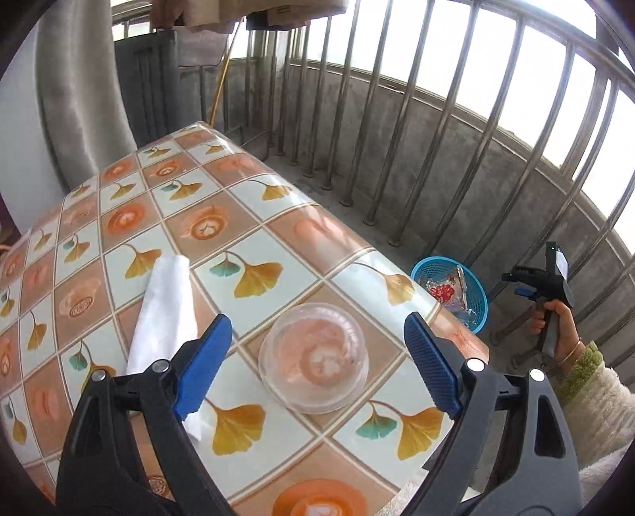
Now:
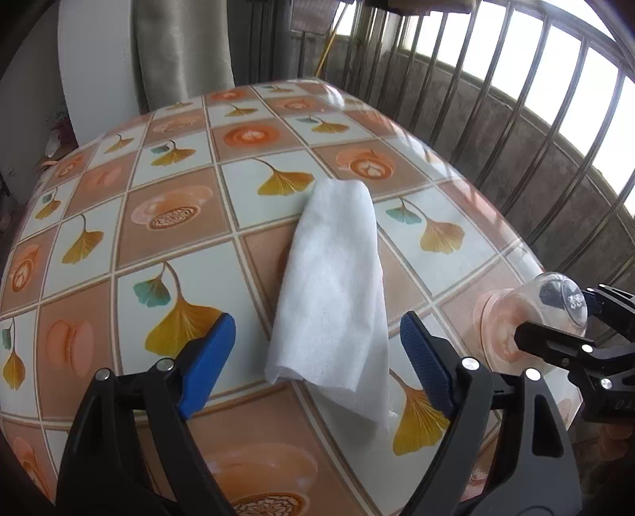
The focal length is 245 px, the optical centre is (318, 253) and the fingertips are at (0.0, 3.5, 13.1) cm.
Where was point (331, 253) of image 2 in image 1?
[156, 321]
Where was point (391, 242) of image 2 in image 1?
[210, 298]
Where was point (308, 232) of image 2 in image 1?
[146, 308]
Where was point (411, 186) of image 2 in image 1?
[238, 235]
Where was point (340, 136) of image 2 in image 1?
[191, 199]
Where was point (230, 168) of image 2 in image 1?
[110, 257]
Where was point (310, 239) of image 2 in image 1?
[146, 313]
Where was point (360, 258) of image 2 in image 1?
[172, 323]
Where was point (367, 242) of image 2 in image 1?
[178, 308]
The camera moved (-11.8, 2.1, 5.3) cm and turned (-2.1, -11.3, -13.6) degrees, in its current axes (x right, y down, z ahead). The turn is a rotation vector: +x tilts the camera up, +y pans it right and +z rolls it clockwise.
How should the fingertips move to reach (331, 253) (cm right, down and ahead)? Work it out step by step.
Same point in image 1: (156, 321)
Lens distortion: too large to triangulate
Depth ≈ 13.8 cm
Right of the camera = (x − centre x) × depth / focal length = (331 − 318) × 13.8 / 245 = 0.7 cm
Down from the camera = (y − centre y) × depth / focal length = (253 − 253) × 13.8 / 245 = 0.0 cm
Offset = (right, down, depth) − fingertips = (0.7, 0.0, 13.8) − (0.0, 3.5, 13.1) = (0.7, -3.5, 0.7) cm
Between the fingers? no
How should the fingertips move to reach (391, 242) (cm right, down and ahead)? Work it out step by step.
Same point in image 1: (210, 298)
Lens distortion: too large to triangulate
Depth ≈ 17.3 cm
Right of the camera = (x − centre x) × depth / focal length = (391 − 318) × 17.3 / 245 = 5.2 cm
Down from the camera = (y − centre y) × depth / focal length = (242 − 253) × 17.3 / 245 = -0.8 cm
Offset = (right, down, depth) − fingertips = (5.2, -0.8, 17.3) − (0.0, 3.5, 13.1) = (5.2, -4.3, 4.2) cm
Between the fingers? no
